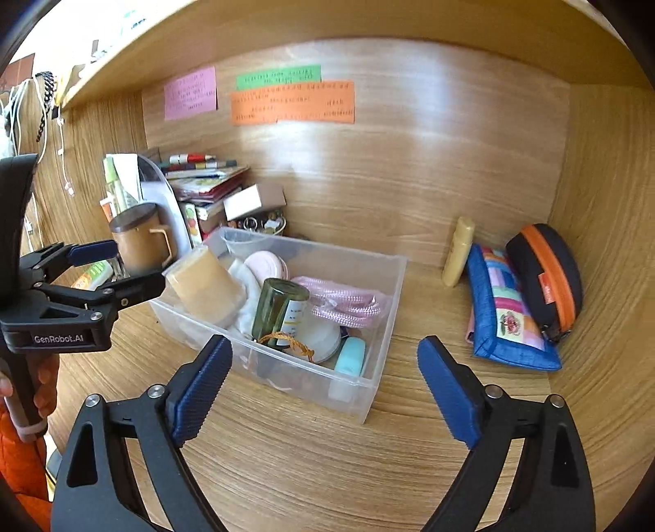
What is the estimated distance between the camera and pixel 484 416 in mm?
57

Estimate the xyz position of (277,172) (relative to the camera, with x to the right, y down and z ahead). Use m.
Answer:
(-0.074, -0.164, 0.387)

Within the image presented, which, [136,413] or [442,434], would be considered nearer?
[136,413]

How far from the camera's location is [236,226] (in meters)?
0.368

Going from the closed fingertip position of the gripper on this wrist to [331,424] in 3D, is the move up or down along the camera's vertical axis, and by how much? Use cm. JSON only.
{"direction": "down", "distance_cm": 9.9}

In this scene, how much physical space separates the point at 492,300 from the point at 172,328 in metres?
0.361

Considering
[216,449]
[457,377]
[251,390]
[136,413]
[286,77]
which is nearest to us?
[136,413]

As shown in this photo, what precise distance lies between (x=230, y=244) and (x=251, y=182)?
0.128m

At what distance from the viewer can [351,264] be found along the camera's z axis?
0.297m

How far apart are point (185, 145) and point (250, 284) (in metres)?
0.362

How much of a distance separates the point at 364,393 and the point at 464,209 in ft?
0.977

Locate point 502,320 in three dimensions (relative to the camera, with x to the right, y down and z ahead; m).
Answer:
(0.183, 0.049, 0.208)

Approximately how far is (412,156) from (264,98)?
0.786 feet

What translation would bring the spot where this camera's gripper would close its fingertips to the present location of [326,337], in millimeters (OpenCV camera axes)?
(1, 25, 105)

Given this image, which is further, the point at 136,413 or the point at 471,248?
the point at 471,248

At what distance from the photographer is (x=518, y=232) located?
301 millimetres

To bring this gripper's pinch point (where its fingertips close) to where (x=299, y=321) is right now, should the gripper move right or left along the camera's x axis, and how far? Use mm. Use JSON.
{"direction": "left", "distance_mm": 21}

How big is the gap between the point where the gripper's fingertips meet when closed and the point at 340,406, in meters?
0.100

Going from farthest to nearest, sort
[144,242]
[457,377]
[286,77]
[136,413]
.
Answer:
[144,242] > [286,77] > [457,377] > [136,413]

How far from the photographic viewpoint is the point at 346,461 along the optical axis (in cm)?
16.8

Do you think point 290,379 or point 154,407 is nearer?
point 154,407

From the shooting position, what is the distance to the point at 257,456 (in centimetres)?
16.9

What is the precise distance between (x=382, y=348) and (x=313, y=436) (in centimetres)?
10.3

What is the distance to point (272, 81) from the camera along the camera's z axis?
0.970 feet

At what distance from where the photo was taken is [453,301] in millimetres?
322

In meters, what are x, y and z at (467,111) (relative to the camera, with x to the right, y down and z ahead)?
(0.188, -0.210, 0.243)

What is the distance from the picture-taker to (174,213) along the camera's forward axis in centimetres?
34.2
